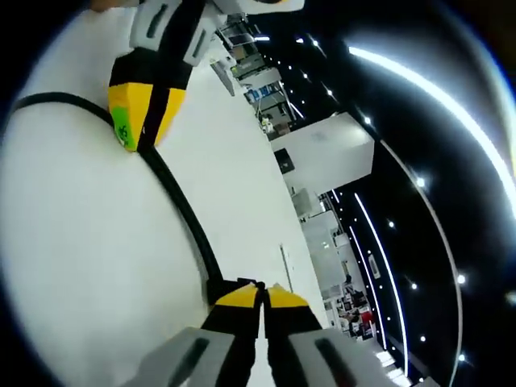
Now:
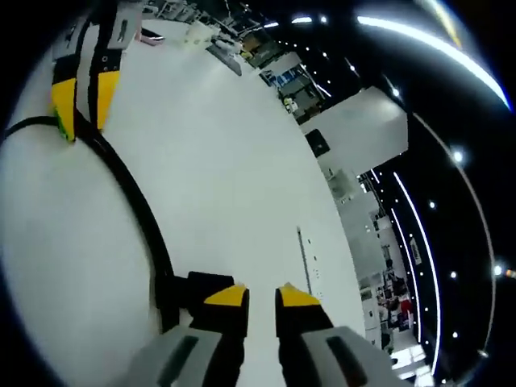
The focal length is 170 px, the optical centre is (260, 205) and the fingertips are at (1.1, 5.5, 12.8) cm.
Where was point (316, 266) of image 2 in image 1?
[294, 276]
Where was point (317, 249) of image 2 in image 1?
[293, 261]
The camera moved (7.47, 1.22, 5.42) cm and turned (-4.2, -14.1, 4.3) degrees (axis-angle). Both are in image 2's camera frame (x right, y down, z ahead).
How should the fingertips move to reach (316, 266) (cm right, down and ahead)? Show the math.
In image 1: (294, 276)
Lens distortion: small
Without the rotation = (294, 276) rotated by (4.2, 14.1, -4.3) degrees = (344, 263)
Parallax in x = 344 - 316 = 28 px
Pixels from centre = 344 - 260 = 84 px
Depth = (focal length × move right - pixels from centre × move ahead) / parallax = (170 × 7.47 - 84 × 5.42) / 28 = (1269.9 - 455.28) / 28 = 814.62 / 28 = 29.1 cm
Right of the camera ≈ 10.5 cm
Down from the camera ≈ 11.4 cm
From the fingertips = (right, down, depth) - fingertips = (10.5, 11.4, 29.1) - (1.1, 5.5, 12.8) = (9.4, 5.9, 16.3) cm
Is that point where the fingertips would close? no
